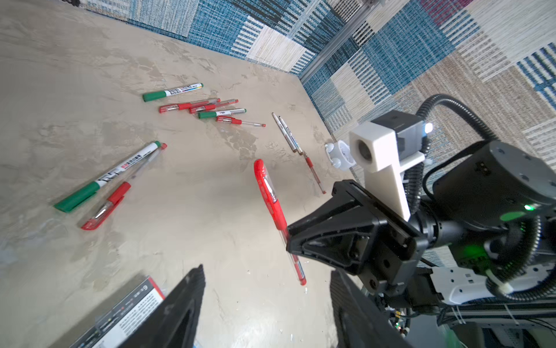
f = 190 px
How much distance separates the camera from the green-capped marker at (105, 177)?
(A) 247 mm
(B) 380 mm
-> (A)
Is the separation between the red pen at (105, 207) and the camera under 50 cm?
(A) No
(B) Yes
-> (B)
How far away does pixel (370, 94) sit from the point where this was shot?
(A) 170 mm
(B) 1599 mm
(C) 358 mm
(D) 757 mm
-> (D)
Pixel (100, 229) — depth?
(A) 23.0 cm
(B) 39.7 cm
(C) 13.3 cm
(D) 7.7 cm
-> (A)
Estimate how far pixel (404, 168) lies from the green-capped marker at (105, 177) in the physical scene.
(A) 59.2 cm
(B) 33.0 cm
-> (B)
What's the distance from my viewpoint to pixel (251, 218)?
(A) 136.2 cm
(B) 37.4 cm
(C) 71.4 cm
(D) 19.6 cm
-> (B)
